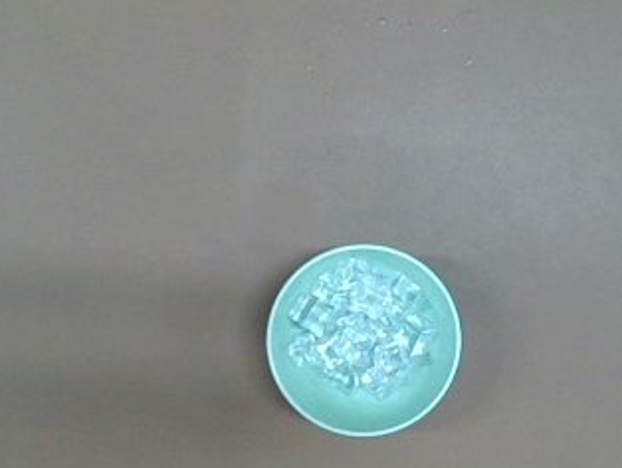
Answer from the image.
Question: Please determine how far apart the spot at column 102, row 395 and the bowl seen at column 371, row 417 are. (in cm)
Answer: Around 21.0 centimetres.

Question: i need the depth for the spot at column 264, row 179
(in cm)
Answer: Depth: 58.1 centimetres.

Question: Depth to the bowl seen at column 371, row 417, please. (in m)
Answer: The depth is 0.557 metres.

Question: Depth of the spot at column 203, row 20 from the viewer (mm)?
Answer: Its depth is about 580 millimetres.

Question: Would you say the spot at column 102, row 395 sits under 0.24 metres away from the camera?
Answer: No.

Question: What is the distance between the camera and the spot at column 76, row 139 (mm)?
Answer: I'd estimate 589 millimetres.

